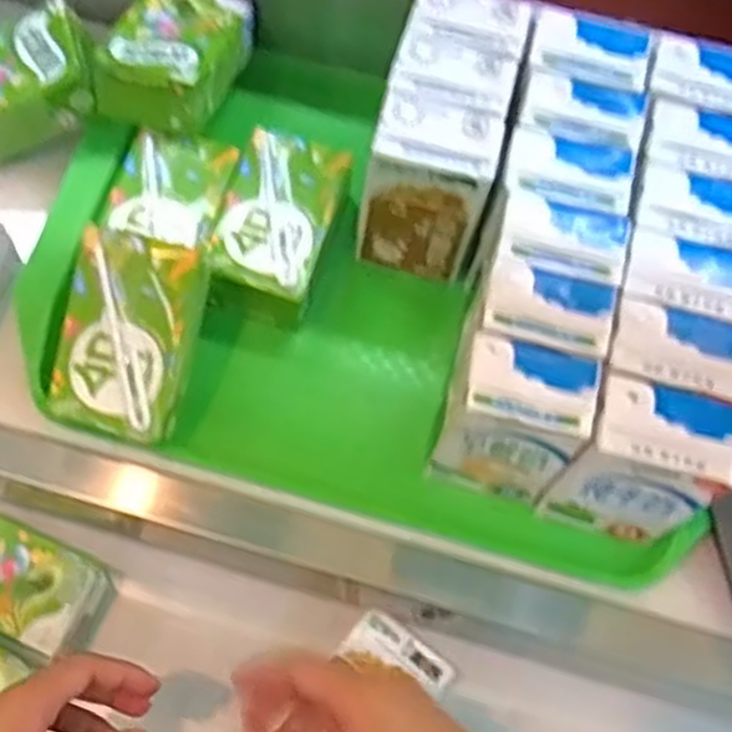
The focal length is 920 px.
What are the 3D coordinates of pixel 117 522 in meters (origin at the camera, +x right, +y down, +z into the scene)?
(-0.166, 0.104, 0.600)

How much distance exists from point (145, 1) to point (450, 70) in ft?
0.678

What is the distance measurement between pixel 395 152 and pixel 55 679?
318mm

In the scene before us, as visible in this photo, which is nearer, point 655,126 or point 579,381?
point 579,381

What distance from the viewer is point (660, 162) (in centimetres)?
51.0

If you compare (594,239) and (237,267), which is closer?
(594,239)

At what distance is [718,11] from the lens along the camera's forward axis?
79.22 inches

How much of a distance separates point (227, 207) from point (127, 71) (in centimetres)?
9.7

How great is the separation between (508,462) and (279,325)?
0.164 meters

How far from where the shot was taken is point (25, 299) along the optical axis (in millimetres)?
539

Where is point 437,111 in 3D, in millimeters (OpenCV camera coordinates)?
(37, -135, 510)

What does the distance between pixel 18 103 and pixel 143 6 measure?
0.100 m

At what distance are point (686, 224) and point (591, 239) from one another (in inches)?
1.96

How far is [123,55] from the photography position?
1.809 ft

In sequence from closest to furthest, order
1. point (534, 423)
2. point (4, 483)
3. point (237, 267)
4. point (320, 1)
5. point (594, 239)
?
point (534, 423) → point (594, 239) → point (237, 267) → point (4, 483) → point (320, 1)

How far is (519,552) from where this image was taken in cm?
54.1

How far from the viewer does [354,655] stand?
55.5 centimetres

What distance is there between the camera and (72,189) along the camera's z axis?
0.562 m

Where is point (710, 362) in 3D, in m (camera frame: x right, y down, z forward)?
(0.164, -0.001, 0.461)

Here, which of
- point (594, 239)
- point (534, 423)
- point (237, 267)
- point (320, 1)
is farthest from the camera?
point (320, 1)

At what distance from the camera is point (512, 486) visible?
1.663 feet

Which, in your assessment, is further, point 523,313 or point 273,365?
point 273,365

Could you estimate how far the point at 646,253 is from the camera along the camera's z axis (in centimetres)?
48.5
